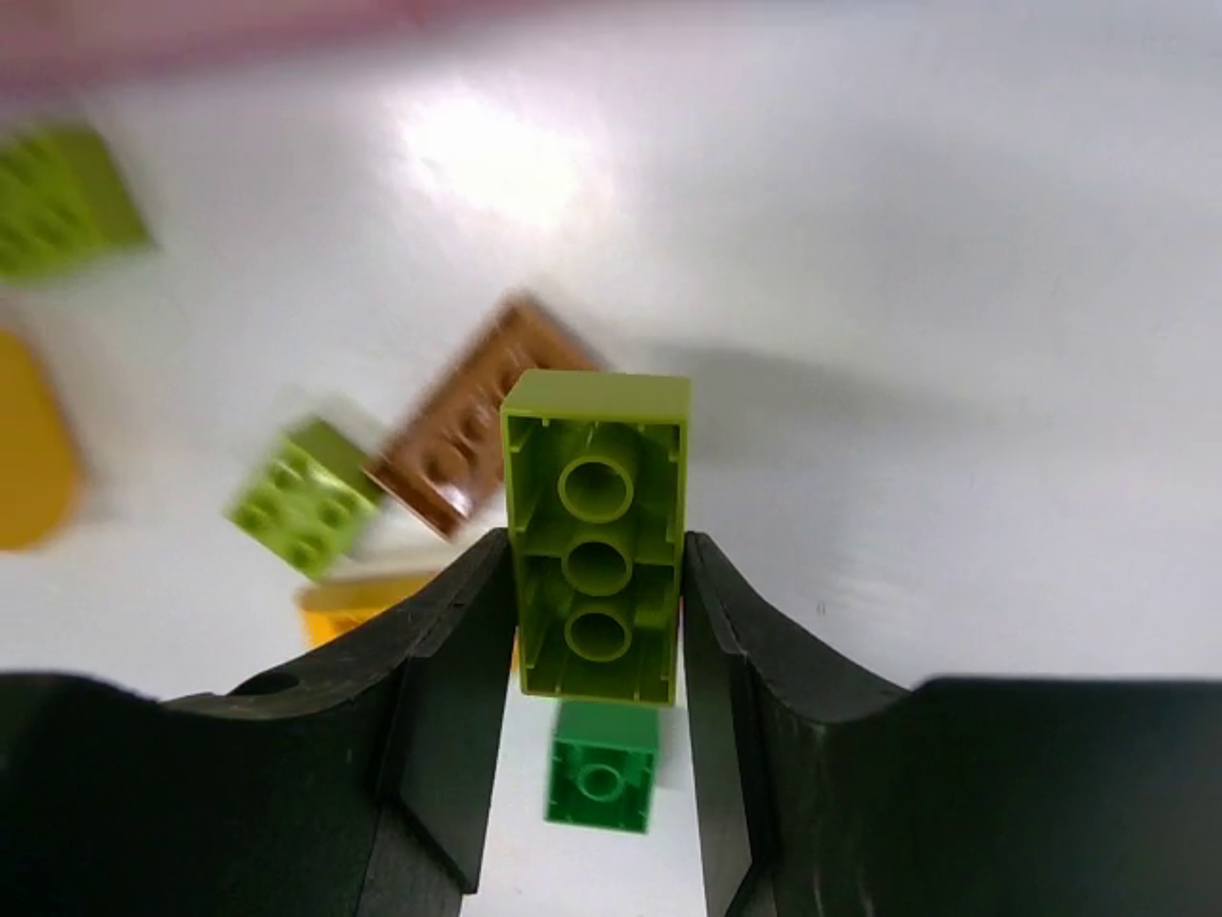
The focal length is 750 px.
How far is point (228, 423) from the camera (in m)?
0.213
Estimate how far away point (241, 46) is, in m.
0.180
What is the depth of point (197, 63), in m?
0.184
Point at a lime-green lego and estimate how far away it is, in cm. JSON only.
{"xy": [596, 440], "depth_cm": 12.7}
